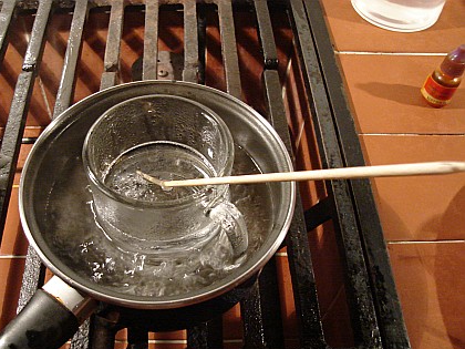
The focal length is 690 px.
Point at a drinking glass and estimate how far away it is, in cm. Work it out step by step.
Position in the image: (163, 157)
Endpoints: (120, 103), (203, 248)
Size in pixels = √((203 - 120)² + (248 - 103)²) = 167 px
True size ≈ 11.4 cm
Depth = focal length × true size / size in pixels = 690 × 11.4 / 167 = 47.1 cm
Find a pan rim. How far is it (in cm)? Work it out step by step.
Position in the image: (141, 299)
Endpoints: (19, 184), (282, 239)
Size in pixels = √((282 - 19)² + (239 - 184)²) = 269 px
True size ≈ 16.1 cm
Depth = focal length × true size / size in pixels = 690 × 16.1 / 269 = 41.3 cm
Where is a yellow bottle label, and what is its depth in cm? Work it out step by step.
Position in the image: (436, 92)
Endpoints: (422, 88), (451, 98)
Size in pixels = √((451 - 422)² + (98 - 88)²) = 31 px
True size ≈ 2.8 cm
Depth = focal length × true size / size in pixels = 690 × 2.8 / 31 = 62.3 cm
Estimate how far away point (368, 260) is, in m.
0.51
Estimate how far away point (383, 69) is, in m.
0.67
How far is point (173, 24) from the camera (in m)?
0.74
